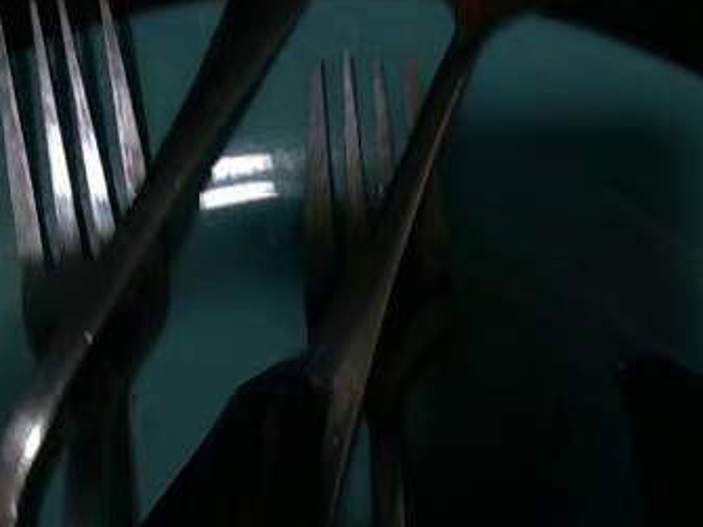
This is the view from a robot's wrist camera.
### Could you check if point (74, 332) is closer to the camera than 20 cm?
Yes

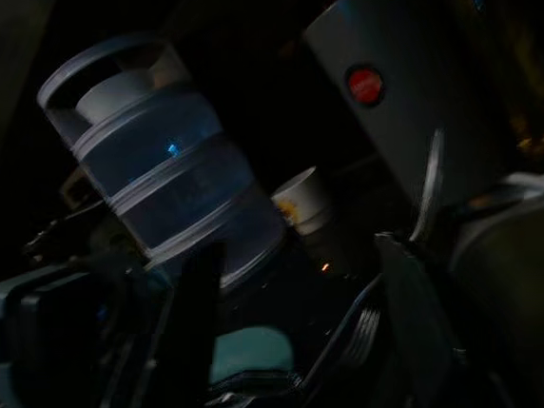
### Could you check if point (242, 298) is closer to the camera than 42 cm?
No

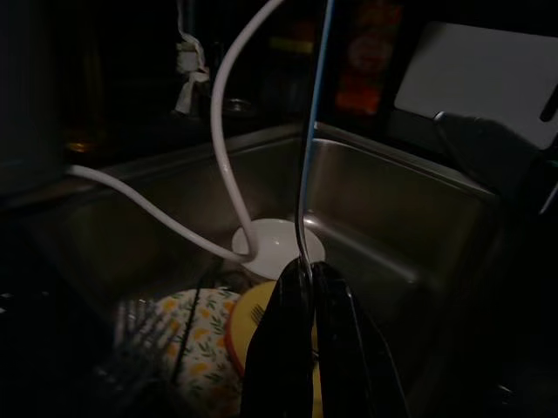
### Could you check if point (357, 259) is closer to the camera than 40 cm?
No

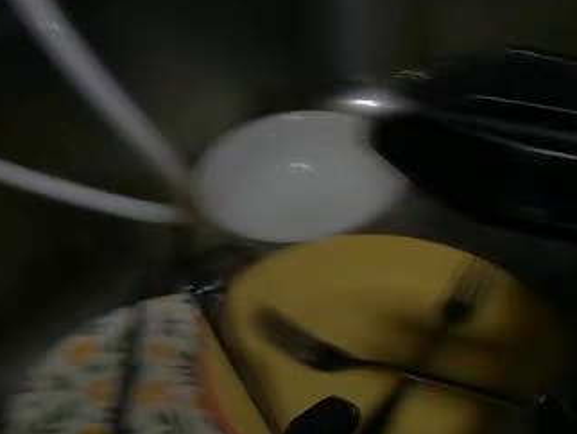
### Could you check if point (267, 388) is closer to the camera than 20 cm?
No

